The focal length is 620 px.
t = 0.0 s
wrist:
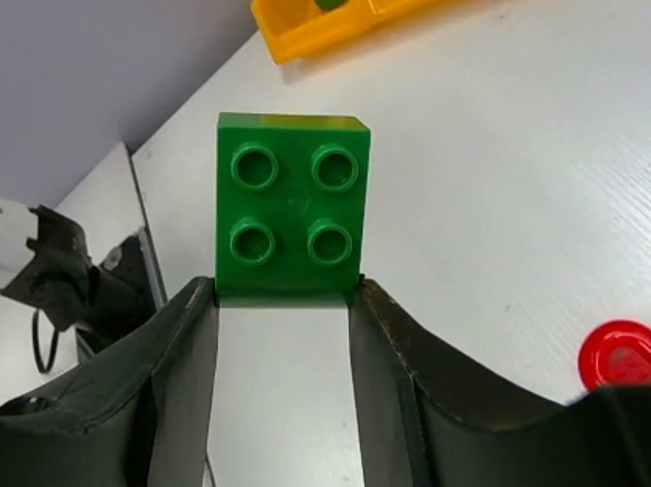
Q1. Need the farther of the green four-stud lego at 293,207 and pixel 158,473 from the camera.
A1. The green four-stud lego at 293,207

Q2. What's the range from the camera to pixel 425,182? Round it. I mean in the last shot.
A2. About 49 centimetres

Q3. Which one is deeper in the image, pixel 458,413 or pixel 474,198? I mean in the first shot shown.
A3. Pixel 474,198

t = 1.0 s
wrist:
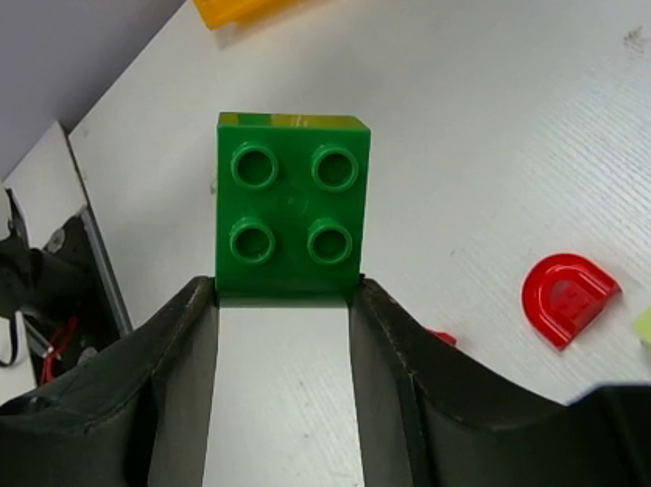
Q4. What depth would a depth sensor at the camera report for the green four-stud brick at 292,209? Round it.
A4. About 13 centimetres

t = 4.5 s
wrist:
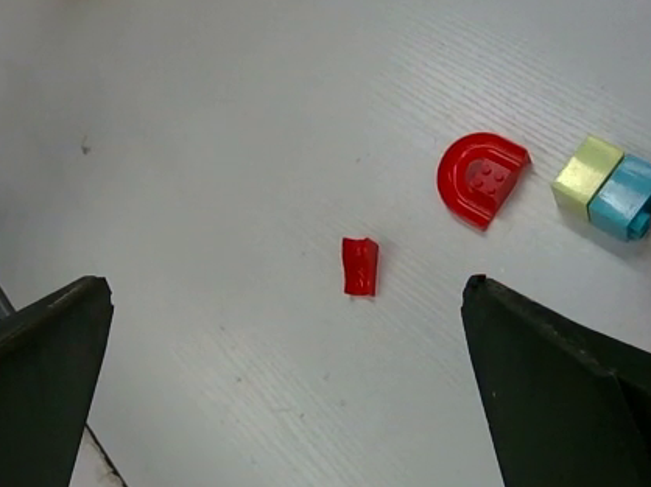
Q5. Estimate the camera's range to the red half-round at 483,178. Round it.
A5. About 33 centimetres

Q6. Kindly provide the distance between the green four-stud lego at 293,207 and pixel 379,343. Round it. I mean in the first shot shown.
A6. About 4 centimetres

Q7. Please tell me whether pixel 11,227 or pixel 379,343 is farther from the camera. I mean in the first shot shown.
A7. Pixel 11,227

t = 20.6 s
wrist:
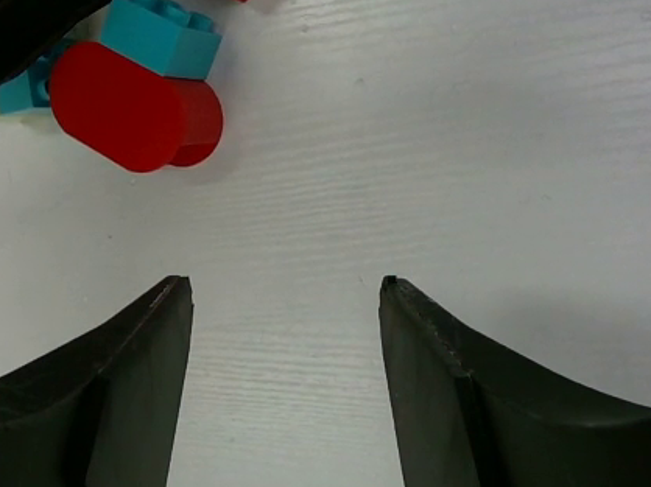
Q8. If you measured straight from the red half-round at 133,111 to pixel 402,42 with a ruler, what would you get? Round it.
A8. About 10 centimetres

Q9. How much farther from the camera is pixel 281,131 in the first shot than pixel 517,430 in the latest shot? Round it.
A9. 6 centimetres

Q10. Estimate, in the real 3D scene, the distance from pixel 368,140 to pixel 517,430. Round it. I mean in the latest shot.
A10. About 17 centimetres

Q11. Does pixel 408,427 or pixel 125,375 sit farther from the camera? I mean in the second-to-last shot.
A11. Pixel 125,375

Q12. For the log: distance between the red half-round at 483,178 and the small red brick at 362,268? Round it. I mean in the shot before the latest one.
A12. About 8 centimetres

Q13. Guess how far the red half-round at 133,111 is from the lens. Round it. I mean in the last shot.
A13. About 22 centimetres

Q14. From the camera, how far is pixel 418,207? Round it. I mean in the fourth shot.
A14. About 22 centimetres

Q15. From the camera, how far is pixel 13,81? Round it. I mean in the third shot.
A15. About 57 centimetres

